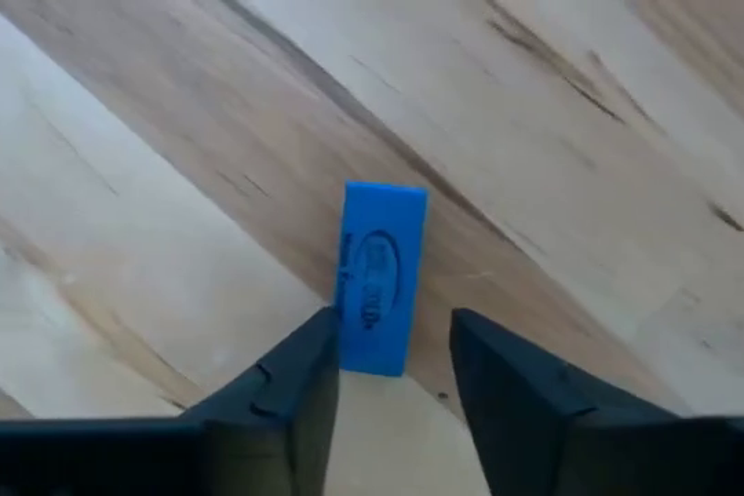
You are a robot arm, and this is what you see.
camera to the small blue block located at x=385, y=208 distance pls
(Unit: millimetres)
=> Its depth is about 104 millimetres.
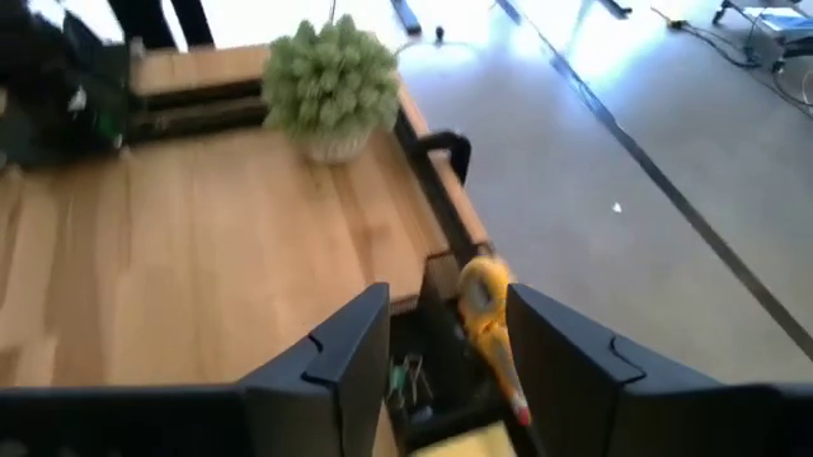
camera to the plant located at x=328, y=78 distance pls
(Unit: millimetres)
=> Its depth is about 389 millimetres.
